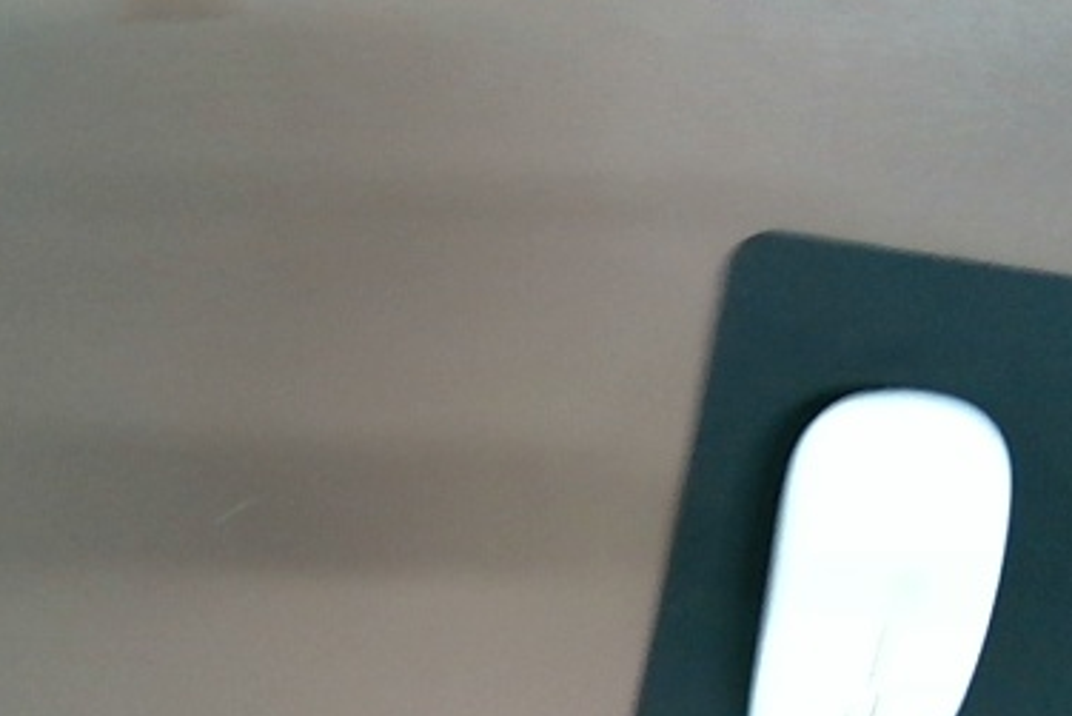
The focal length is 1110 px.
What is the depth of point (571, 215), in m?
0.268
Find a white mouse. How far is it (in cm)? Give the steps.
Location: (890, 540)
Edges: (769, 568), (992, 603)
Size in pixels = sqrt((992 - 769)^2 + (603 - 568)^2) = 226 px
True size ≈ 5.9 cm
Depth = focal length * true size / size in pixels = 1110 * 5.9 / 226 = 29.0 cm
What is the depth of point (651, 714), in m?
0.326
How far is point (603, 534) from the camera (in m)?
0.302
